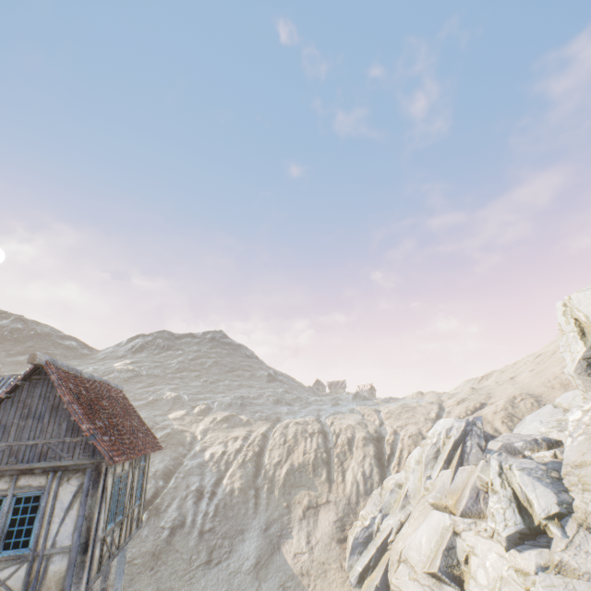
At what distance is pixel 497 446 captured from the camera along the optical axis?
24.0m

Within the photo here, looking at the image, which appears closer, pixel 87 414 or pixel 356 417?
pixel 87 414

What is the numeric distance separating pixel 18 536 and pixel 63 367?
4.51 meters

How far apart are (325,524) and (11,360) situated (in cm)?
9171

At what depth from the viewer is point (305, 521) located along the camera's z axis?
2939 cm

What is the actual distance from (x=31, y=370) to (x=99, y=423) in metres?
2.54

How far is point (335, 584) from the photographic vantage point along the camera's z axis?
22297 mm

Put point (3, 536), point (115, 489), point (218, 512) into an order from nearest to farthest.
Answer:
point (3, 536), point (115, 489), point (218, 512)

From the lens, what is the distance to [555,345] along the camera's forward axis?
58.3 metres

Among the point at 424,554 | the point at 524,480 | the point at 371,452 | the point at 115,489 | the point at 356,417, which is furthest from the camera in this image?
the point at 356,417

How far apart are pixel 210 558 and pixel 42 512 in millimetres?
24378

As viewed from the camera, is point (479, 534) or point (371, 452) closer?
point (479, 534)

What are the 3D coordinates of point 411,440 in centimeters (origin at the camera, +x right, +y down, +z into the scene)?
(1495, 1876, 3812)

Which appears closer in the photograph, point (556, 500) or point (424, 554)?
point (556, 500)

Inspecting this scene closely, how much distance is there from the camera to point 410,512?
83.9ft

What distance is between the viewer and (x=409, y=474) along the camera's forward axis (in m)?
30.3

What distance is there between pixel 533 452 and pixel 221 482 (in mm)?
31518

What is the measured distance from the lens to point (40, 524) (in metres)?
7.83

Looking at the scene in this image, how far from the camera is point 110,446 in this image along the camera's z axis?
8828mm

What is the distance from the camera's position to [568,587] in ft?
47.1

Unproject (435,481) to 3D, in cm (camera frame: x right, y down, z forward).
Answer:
(1205, 1603, 2545)

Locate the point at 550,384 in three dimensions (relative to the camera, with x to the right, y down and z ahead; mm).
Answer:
(36993, 12911, 42812)

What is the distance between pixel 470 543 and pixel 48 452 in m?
24.4
